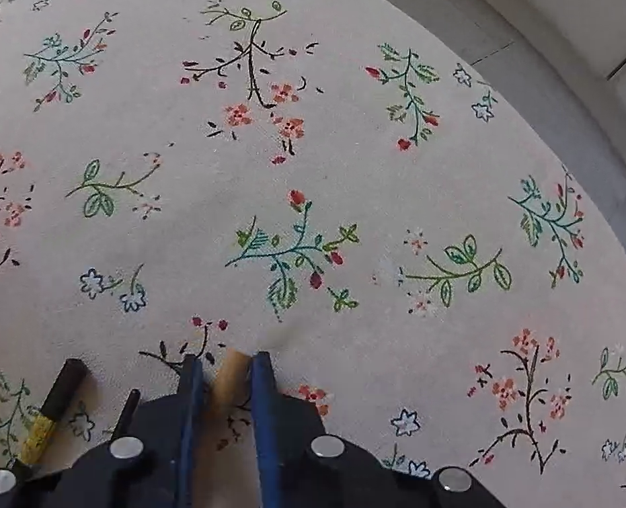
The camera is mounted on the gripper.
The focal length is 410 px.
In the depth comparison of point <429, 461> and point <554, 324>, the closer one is point <429, 461>.
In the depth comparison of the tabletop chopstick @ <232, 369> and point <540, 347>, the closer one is the tabletop chopstick @ <232, 369>.
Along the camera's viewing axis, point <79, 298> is 4.7 inches out.
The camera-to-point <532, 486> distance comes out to 5.0 inches.
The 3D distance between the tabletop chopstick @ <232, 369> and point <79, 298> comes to 2.2 inches.
